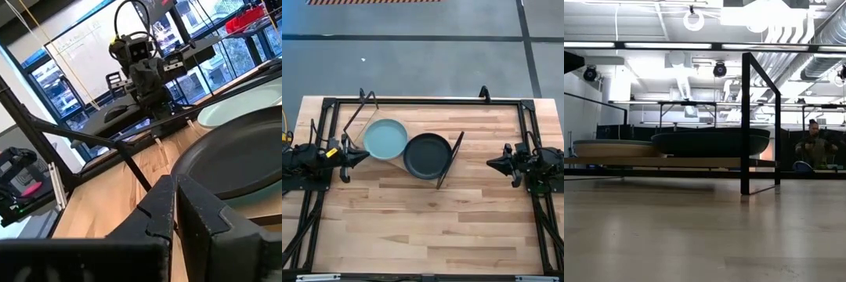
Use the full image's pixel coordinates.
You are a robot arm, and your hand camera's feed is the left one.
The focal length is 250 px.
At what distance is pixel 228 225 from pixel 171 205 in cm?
1.8

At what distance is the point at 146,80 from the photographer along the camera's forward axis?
1.865ft

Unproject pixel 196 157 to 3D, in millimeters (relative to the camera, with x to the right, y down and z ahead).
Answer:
(86, 26, 393)

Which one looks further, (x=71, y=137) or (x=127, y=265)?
(x=71, y=137)

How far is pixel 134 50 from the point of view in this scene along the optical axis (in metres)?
0.601

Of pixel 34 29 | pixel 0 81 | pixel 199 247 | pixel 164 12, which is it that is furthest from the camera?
pixel 34 29

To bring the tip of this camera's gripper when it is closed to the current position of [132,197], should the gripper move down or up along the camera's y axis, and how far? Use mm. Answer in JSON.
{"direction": "down", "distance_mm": 102}

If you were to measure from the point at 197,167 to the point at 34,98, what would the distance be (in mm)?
3838

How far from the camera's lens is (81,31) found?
3351 millimetres

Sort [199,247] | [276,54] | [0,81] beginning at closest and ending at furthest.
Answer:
[199,247]
[0,81]
[276,54]

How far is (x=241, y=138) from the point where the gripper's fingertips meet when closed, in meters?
0.309

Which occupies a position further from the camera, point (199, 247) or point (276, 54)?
point (276, 54)

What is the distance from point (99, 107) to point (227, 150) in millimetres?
3372

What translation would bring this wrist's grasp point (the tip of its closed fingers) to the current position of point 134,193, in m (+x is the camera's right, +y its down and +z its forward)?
(-0.027, 0.097, 0.457)

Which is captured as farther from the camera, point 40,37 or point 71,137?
point 40,37

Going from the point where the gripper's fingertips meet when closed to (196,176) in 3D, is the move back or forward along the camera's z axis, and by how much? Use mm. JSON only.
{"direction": "forward", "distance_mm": 249}

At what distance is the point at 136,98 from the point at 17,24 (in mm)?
3544

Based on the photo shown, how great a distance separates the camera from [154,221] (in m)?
0.065

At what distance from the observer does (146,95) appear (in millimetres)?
724

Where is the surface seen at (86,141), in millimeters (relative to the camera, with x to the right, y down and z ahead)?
(-165, 1, 787)

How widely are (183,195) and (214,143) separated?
0.337 metres

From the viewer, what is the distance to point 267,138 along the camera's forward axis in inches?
13.60

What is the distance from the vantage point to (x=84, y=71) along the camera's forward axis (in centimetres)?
349.5

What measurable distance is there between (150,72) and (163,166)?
8.56 inches

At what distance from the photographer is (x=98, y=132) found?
3.714 ft

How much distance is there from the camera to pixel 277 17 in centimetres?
213.2

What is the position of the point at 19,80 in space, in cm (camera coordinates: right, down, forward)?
(-172.5, -86.8, 370.5)
